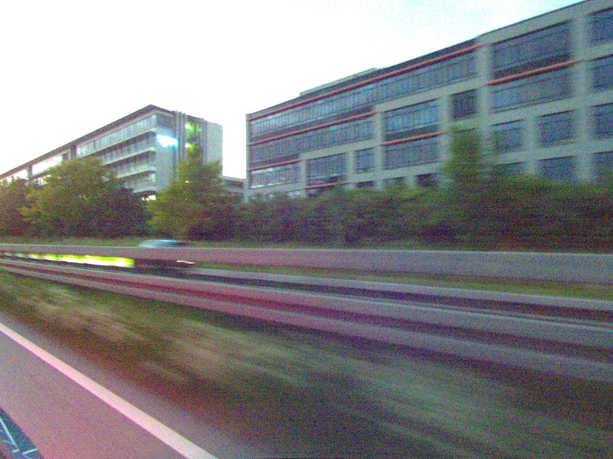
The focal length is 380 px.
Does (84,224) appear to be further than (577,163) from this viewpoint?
Yes

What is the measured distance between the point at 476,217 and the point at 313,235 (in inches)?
564

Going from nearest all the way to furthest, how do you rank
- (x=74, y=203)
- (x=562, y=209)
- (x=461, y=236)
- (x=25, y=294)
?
(x=25, y=294) → (x=562, y=209) → (x=461, y=236) → (x=74, y=203)

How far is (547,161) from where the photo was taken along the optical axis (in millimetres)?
30720

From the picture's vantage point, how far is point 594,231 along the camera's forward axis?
67.2ft

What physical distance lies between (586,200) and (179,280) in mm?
21163

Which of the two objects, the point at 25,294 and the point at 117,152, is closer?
the point at 25,294

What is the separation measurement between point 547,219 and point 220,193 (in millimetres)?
27551

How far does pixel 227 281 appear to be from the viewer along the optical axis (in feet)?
43.1

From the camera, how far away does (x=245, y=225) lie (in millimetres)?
37053

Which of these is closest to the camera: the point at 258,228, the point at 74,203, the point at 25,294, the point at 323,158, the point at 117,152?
the point at 25,294

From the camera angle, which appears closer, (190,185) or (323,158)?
(190,185)

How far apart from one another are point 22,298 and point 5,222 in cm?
8622

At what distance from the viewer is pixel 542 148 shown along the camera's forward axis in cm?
3012

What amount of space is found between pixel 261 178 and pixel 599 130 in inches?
1406

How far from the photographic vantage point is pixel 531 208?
73.6 ft

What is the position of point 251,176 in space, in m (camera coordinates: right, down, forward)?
(-7.47, -7.03, 52.10)

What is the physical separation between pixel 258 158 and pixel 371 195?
25.2m

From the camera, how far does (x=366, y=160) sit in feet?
148

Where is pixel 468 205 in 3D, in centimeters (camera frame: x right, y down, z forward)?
(916, -131, 2174)

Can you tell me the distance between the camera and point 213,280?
1363 cm

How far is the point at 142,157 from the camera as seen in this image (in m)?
69.3

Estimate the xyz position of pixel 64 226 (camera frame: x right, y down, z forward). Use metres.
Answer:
(-42.80, -0.52, 66.96)
